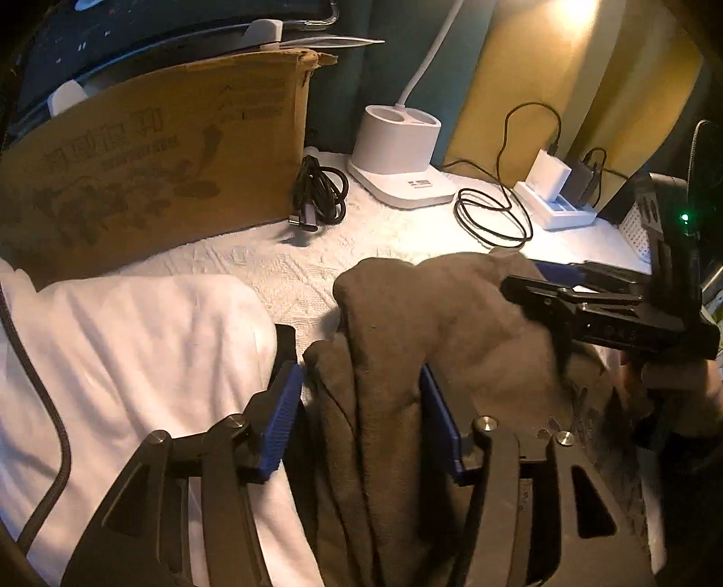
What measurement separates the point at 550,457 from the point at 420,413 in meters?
0.056

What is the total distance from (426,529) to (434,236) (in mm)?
206

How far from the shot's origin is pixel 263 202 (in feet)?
0.587

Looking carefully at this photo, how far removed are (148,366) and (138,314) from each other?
2.6 centimetres

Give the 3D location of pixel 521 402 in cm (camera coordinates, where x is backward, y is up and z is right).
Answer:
(-11.7, -5.2, 8.2)

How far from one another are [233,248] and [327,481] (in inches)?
6.13

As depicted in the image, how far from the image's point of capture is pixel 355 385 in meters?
0.111

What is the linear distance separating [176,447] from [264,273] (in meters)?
0.123

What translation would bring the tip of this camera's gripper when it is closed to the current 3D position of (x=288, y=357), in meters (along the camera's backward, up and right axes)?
(-0.007, 0.005, -0.037)

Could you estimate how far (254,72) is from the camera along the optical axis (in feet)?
0.337

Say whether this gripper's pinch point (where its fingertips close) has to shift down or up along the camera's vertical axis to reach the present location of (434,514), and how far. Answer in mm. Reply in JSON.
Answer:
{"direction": "down", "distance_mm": 50}

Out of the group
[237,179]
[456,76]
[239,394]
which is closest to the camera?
[239,394]

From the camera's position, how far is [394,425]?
101mm

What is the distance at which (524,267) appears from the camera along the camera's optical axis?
0.590 ft

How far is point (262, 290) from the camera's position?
162 millimetres

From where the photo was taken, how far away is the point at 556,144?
0.785 feet

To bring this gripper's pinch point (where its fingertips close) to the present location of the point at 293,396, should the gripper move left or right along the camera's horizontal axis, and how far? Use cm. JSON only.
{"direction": "left", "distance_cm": 2.6}

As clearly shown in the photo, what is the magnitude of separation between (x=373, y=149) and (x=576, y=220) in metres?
0.305

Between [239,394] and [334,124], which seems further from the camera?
[334,124]

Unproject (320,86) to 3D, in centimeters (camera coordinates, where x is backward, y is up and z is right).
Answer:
(-20.7, 20.2, -3.8)

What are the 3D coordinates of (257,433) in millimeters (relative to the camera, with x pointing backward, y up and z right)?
(-74, -41, -31)

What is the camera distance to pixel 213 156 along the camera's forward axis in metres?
0.132

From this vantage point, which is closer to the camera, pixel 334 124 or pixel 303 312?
pixel 303 312

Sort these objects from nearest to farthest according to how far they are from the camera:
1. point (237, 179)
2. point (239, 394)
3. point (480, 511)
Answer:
1. point (480, 511)
2. point (239, 394)
3. point (237, 179)

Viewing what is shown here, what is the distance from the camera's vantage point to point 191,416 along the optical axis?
88 mm

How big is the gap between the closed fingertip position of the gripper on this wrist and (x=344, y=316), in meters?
0.027

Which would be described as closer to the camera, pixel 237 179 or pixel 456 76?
pixel 237 179
